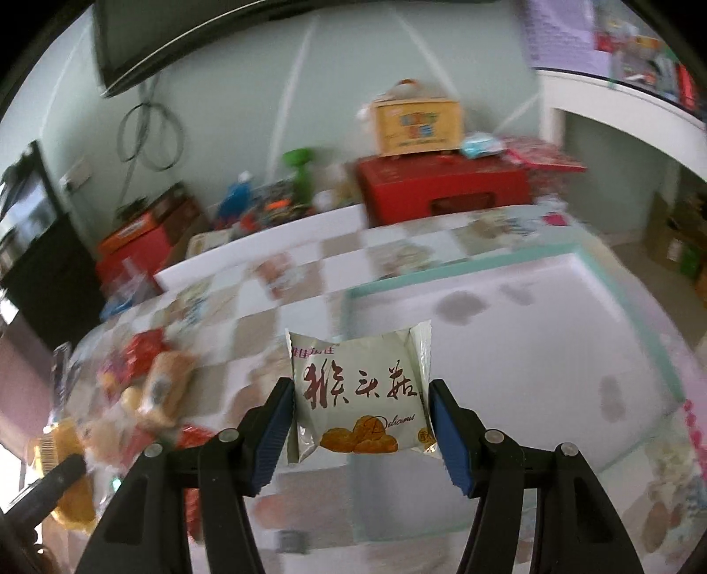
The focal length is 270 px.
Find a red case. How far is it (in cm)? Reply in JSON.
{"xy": [403, 188], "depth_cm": 43.8}
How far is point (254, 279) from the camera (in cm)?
36.4
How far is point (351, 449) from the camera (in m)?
0.094
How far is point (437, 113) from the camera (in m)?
0.462
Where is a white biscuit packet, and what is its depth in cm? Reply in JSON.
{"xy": [359, 391], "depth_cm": 10.7}
